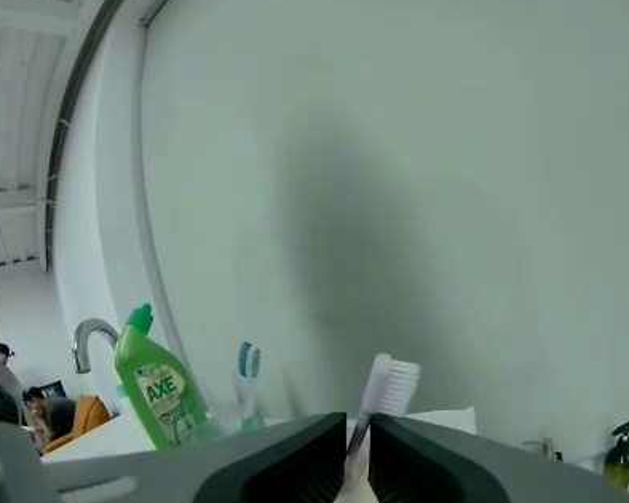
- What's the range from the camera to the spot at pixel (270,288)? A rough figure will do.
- approximately 49 centimeters
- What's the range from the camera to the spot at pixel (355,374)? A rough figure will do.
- approximately 39 centimeters
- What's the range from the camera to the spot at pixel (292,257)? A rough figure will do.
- approximately 45 centimeters
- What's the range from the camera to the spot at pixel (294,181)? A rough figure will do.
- approximately 45 centimeters
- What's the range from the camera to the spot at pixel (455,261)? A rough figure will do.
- approximately 31 centimeters
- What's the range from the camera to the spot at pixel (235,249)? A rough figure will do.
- approximately 53 centimeters
